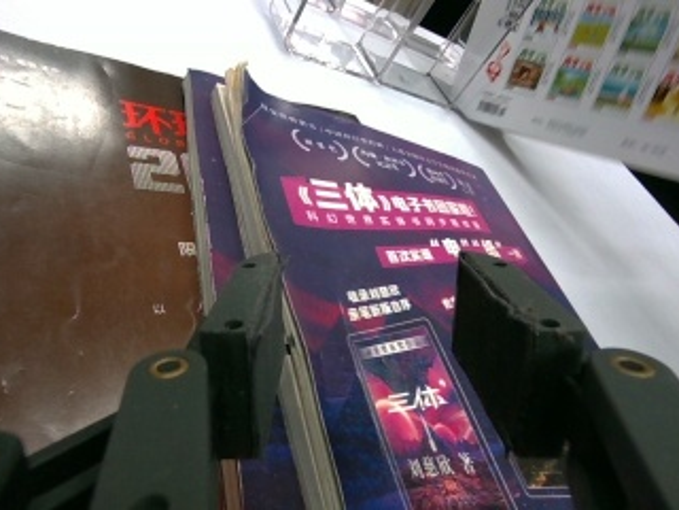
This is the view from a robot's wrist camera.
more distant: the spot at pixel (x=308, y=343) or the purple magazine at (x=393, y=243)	purple magazine at (x=393, y=243)
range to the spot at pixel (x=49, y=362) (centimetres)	11.1
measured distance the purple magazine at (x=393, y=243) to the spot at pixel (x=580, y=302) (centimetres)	16.3
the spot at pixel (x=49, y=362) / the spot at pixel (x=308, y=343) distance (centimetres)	6.6
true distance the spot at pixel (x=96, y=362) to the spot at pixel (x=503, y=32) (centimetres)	40.6
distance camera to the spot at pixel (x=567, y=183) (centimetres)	43.3
